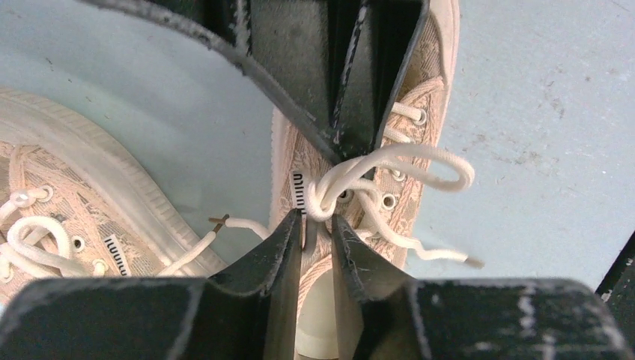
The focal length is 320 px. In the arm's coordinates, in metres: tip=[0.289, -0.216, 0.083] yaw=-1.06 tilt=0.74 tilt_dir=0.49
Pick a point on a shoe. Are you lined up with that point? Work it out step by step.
Shoe: pixel (93, 224)
Going straight down, the gripper lands at: (314, 219)
Gap right in the picture ≈ -0.116 m
Gap up in the picture ≈ -0.008 m
Picture right, in the arm's axes = (cos(yaw), sin(yaw)) = (cos(-1.06), sin(-1.06)) = (0.489, -0.872)
Picture up, in the arm's axes = (-sin(yaw), cos(yaw)) = (0.872, 0.489)
Move = gap right · picture right + gap up · picture up = -0.116 · (0.489, -0.872) + (-0.008) · (0.872, 0.489) = (-0.064, 0.097) m
Target = tip + move = (0.289, -0.216) + (-0.064, 0.097) = (0.225, -0.119) m
Distance to move = √((-0.064)² + 0.097²) = 0.116 m
Lined up (within 0.02 m)? 0.116 ≥ 0.02, so no
